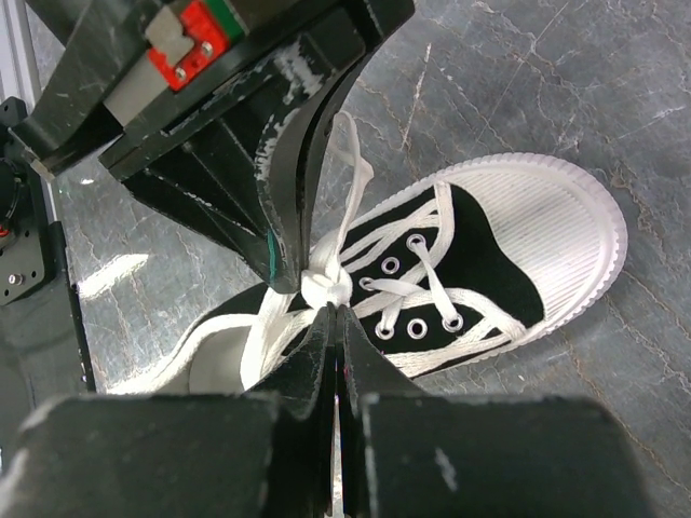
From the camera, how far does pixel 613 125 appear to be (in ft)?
0.672

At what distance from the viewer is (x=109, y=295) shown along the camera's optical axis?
33.7 centimetres

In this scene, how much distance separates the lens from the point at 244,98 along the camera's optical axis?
0.095m

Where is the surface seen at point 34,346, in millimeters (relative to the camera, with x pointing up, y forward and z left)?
(-75, 362, 268)

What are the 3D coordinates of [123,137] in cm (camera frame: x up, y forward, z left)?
(3.5, 12.1, 6.3)

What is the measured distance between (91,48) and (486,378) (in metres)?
0.209

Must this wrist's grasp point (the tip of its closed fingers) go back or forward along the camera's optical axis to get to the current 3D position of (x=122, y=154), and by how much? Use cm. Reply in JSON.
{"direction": "back", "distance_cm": 2.1}

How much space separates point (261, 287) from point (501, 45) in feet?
0.606

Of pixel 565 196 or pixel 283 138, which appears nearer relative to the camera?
pixel 283 138

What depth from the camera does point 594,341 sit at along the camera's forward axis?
19.8cm

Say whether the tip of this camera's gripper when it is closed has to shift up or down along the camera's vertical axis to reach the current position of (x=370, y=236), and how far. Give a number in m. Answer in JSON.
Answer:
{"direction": "up", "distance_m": 0.032}

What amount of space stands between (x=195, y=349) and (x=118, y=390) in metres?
0.166

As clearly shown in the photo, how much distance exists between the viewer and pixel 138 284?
0.324 metres

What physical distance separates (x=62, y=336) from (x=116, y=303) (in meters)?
0.065

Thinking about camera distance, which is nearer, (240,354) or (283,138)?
(283,138)

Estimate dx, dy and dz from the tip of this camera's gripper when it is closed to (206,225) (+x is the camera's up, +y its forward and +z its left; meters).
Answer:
(0.034, 0.011, 0.050)

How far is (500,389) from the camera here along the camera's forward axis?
213 millimetres

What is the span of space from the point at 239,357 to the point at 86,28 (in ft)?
0.604

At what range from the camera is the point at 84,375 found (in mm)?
336

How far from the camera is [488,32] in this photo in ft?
0.771

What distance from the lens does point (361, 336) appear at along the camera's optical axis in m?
0.114

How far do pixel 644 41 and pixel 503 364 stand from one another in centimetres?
17.2

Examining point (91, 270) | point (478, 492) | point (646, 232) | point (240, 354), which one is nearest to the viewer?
point (478, 492)

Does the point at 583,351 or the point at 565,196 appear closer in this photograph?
the point at 565,196

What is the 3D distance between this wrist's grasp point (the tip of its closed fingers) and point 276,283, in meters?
0.038

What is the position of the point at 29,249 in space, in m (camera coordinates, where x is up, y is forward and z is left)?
(0.009, 0.367, 0.276)

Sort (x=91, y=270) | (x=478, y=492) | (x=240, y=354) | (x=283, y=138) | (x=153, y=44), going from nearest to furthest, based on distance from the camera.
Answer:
(x=478, y=492) → (x=153, y=44) → (x=283, y=138) → (x=240, y=354) → (x=91, y=270)
